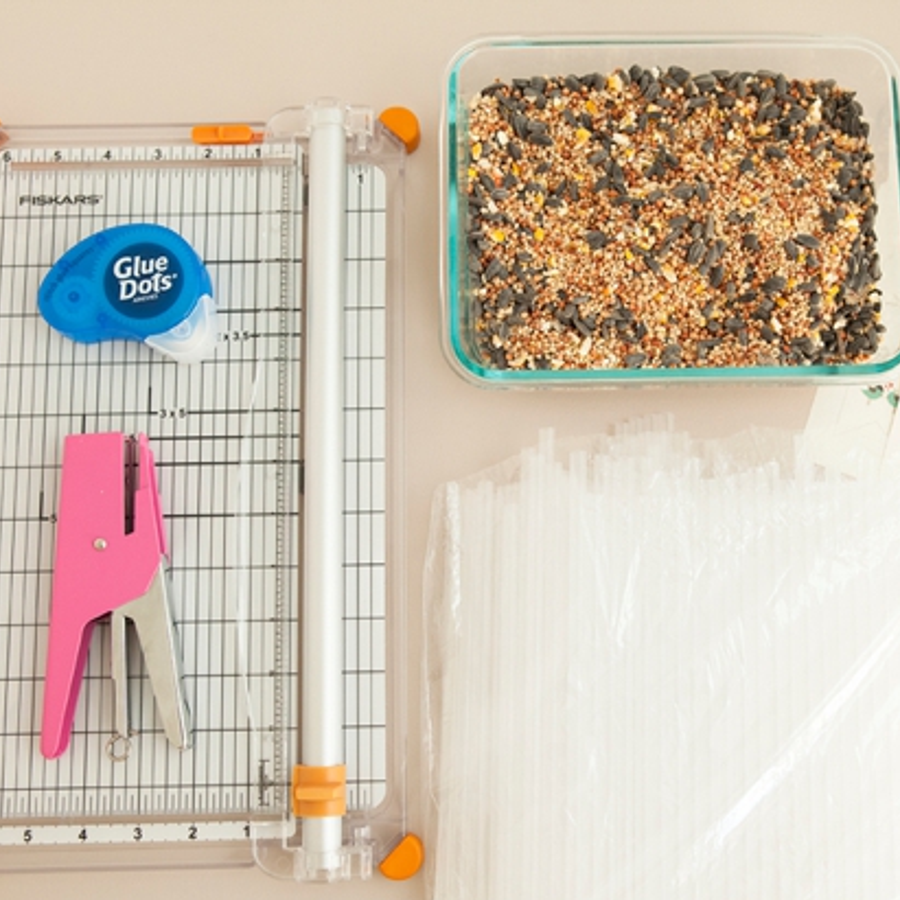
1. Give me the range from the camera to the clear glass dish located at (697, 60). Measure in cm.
66.9 cm
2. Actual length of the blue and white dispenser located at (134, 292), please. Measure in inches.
3.1 in
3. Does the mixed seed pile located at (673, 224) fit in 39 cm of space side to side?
yep
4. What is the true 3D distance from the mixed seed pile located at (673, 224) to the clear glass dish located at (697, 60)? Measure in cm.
8.8 cm
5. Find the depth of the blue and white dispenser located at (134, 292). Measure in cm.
62.7 cm
